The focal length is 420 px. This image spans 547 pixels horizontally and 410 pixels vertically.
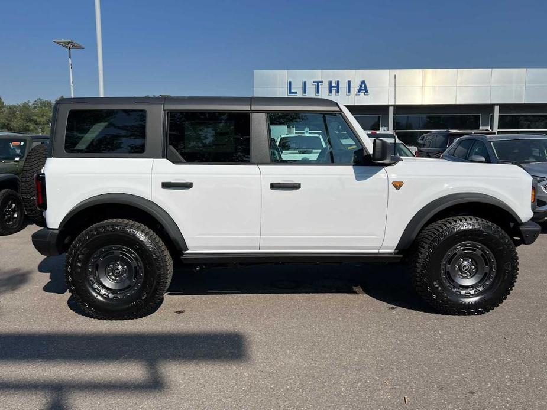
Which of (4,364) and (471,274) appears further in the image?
(471,274)

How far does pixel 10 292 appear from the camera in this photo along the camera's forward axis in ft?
15.3

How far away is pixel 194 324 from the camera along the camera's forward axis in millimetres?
3803

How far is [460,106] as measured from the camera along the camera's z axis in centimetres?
2442

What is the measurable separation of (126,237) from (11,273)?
264cm

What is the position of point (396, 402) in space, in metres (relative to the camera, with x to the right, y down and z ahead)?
(0.77, 1.24, 2.64)

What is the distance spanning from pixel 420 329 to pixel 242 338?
60.6 inches

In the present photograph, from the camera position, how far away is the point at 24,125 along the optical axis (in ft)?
150

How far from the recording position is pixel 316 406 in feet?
8.55

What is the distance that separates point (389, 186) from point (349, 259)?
0.76 meters

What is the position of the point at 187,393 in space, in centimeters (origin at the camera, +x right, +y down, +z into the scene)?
(-56, 123, 275)

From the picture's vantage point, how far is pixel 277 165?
12.6 feet

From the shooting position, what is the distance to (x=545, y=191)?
6789 mm

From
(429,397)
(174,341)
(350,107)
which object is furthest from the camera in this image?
(350,107)

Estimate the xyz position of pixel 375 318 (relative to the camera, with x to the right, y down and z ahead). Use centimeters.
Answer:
(94, 105, 391)

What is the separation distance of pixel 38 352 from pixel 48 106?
2784 inches

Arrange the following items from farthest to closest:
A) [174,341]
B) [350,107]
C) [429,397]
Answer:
[350,107] > [174,341] > [429,397]

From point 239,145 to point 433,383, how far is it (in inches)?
97.4

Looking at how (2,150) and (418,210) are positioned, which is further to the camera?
(2,150)

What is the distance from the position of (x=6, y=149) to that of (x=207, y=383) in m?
7.47

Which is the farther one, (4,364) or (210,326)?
(210,326)

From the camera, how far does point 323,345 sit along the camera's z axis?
133 inches

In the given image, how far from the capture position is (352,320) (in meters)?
3.86
